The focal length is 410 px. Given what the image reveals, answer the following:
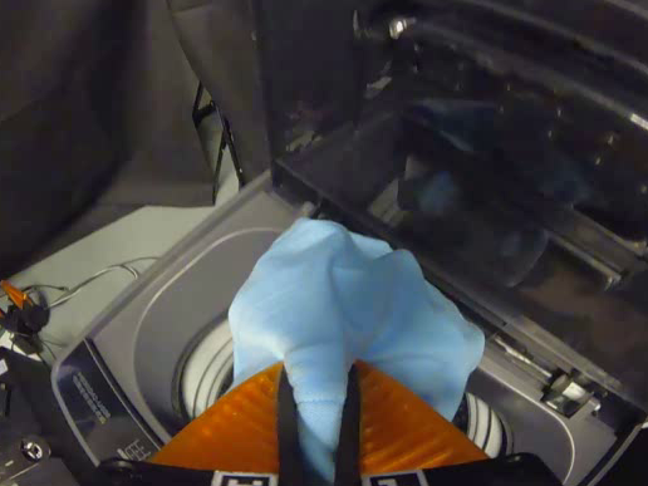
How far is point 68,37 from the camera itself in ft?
1.959

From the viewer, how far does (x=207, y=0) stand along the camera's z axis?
65.7 centimetres

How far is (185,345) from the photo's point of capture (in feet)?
1.019

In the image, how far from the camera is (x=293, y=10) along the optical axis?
7.18 inches

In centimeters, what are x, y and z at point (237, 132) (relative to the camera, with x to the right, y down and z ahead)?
(-21.9, -31.6, 98.8)

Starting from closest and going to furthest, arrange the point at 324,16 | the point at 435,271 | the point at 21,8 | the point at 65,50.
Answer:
the point at 324,16, the point at 435,271, the point at 21,8, the point at 65,50

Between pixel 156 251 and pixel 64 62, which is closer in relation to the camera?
pixel 64 62

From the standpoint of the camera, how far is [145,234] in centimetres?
104.5

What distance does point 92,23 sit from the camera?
0.611 m

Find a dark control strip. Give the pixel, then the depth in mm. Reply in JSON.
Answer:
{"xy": [93, 407], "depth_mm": 222}

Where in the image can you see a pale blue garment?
(344, 313)

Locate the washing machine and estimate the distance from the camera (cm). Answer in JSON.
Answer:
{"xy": [162, 319], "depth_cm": 29.0}

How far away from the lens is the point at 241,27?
70.1 centimetres

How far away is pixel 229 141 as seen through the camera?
1.035 metres

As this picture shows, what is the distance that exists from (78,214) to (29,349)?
0.449 meters

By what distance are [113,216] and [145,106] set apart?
1.228ft

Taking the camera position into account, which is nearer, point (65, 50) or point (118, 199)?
point (65, 50)

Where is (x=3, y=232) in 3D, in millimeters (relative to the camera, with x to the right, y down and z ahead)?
(-807, 1, 808)

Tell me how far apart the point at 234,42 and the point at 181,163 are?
0.456 metres

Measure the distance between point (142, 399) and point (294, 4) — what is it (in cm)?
28.6
